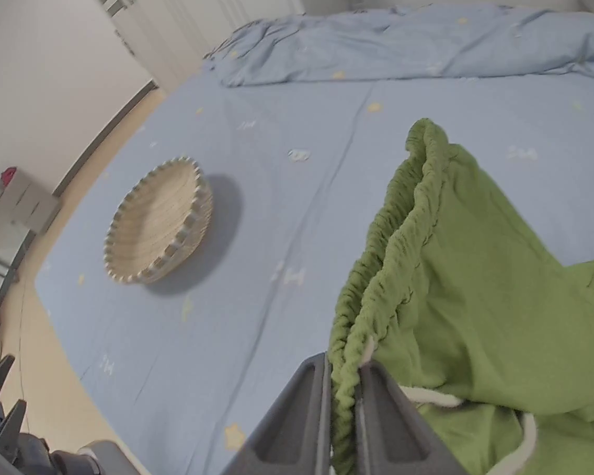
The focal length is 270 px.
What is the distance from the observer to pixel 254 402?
0.34m

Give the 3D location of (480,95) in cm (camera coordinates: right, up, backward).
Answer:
(36.3, 28.5, -42.4)

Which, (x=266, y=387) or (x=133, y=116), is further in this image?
(x=133, y=116)

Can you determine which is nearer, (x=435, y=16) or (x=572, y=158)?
(x=572, y=158)

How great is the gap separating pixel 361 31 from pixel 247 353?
80.8 centimetres

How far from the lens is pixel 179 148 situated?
0.76 meters

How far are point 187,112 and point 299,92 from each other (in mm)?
462

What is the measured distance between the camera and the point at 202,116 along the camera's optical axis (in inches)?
32.12

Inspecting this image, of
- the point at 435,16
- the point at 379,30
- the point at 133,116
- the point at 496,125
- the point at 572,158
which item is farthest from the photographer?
the point at 133,116

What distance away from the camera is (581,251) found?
0.787 feet

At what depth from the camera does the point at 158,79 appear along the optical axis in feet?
6.29

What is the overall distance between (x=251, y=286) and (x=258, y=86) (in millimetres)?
640

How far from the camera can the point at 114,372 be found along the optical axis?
461 mm

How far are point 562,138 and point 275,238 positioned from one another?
532mm

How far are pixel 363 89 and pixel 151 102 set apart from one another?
3.59 m

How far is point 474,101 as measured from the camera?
42.4cm

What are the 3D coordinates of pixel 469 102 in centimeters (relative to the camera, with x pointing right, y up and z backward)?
(33.3, 26.6, -42.7)

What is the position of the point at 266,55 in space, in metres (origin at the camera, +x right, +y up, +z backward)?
(-0.117, 0.597, -0.790)

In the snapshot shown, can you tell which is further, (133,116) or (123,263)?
(133,116)

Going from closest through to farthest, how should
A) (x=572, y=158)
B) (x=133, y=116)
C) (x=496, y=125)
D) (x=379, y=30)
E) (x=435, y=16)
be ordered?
(x=572, y=158)
(x=496, y=125)
(x=435, y=16)
(x=379, y=30)
(x=133, y=116)

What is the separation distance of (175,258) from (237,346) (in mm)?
177

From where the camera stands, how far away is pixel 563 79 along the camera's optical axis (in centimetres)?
35.7

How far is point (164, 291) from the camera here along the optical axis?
19.73 inches
